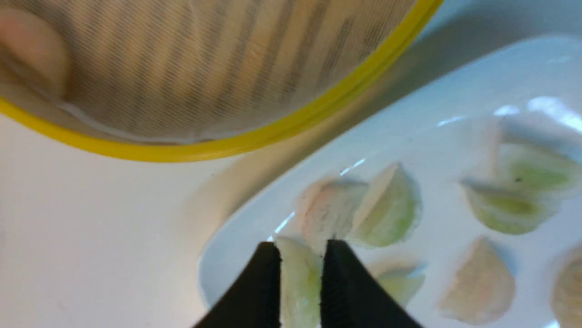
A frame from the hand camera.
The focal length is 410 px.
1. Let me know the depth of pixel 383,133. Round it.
It's about 20 cm away.
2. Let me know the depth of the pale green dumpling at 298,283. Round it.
It's about 22 cm away.
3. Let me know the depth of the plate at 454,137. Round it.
It's about 20 cm away.
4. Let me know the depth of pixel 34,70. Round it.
It's about 18 cm away.
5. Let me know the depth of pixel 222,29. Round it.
It's about 18 cm away.
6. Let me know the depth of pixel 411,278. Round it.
It's about 22 cm away.
